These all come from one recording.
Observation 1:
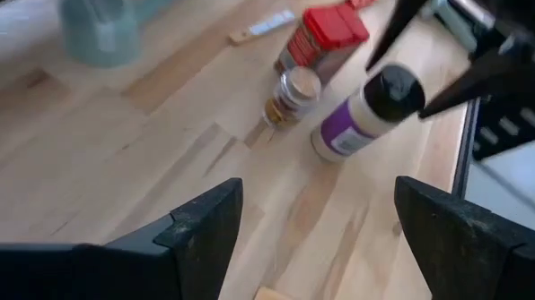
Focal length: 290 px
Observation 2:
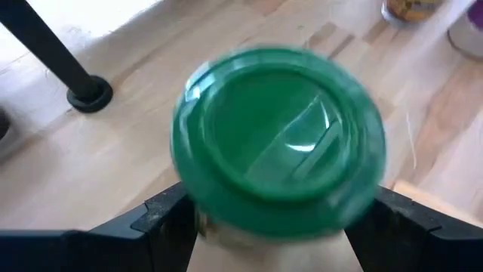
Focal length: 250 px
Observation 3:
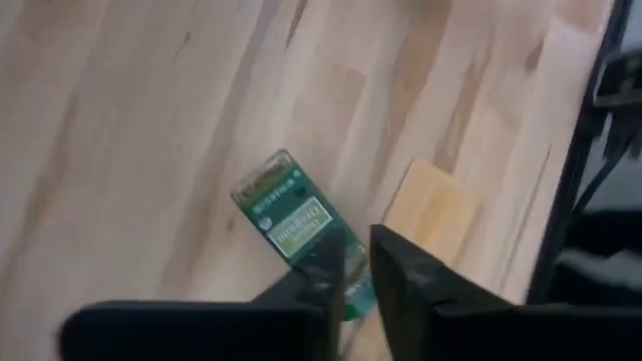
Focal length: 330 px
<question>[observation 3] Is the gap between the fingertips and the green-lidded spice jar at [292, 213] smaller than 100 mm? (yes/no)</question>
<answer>yes</answer>
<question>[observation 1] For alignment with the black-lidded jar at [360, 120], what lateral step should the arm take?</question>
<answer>48 mm right</answer>
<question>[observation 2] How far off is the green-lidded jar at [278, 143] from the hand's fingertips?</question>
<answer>about 44 mm</answer>
